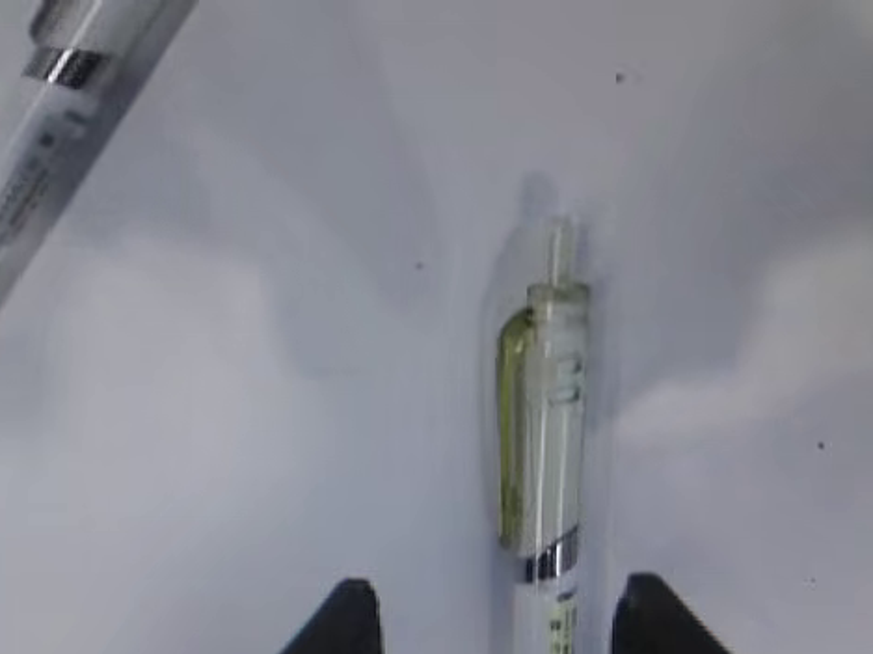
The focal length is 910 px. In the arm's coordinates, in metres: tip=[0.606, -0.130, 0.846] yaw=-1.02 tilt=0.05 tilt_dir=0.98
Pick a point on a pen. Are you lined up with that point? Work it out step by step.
Pen: at (544, 336)
Where the gripper would land: (492, 463)
Offset right in the image ≈ 0.008 m
Offset up in the image ≈ 0.023 m
Image right, in the arm's axes = (cos(yaw), sin(yaw)) = (cos(-1.02), sin(-1.02)) = (0.523, -0.852)
Image up, in the arm's axes = (-sin(yaw), cos(yaw)) = (0.852, 0.523)
Move = offset right × image right + offset up × image up = 0.008 × (0.523, -0.852) + 0.023 × (0.852, 0.523) = (0.024, 0.005) m
New position = tip + move = (0.606, -0.130) + (0.024, 0.005) = (0.630, -0.125) m
Distance to move = √(0.024² + 0.005²) = 0.025 m
Lined up (within 0.02 m)? 0.025 ≥ 0.02, so no
